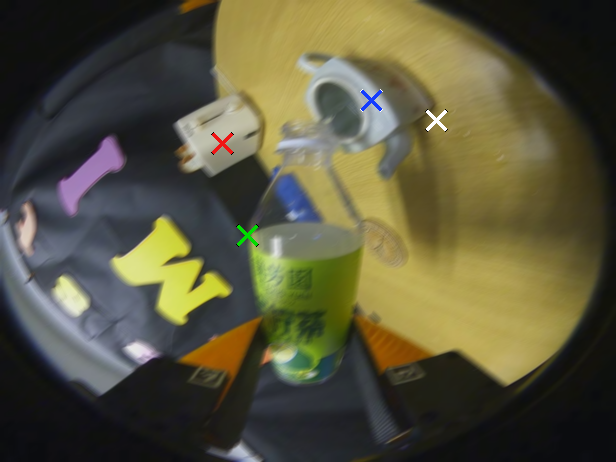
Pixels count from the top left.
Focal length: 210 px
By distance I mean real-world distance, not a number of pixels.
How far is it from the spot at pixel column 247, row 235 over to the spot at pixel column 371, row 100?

Roughly 21.2 in.

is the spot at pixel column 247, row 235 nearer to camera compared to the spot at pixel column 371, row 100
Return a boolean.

False

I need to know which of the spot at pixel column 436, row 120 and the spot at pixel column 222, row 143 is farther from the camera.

The spot at pixel column 222, row 143.

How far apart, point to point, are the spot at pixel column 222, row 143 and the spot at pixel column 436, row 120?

Roughly 13.9 in.

